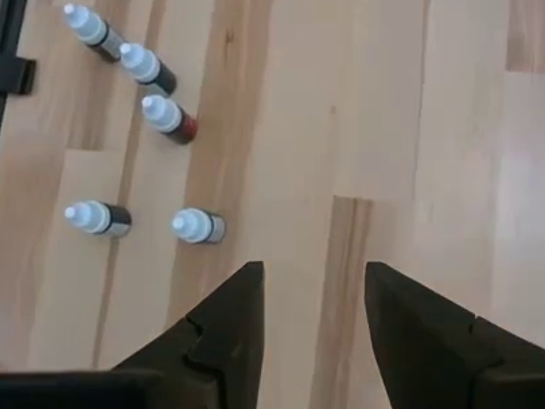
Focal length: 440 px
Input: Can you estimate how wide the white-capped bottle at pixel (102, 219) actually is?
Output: About 1.9 centimetres.
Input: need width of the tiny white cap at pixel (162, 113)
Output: About 2.3 centimetres.
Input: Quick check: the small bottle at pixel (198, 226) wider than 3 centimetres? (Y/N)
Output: N.
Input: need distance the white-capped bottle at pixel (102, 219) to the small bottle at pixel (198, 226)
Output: About 6.0 centimetres.
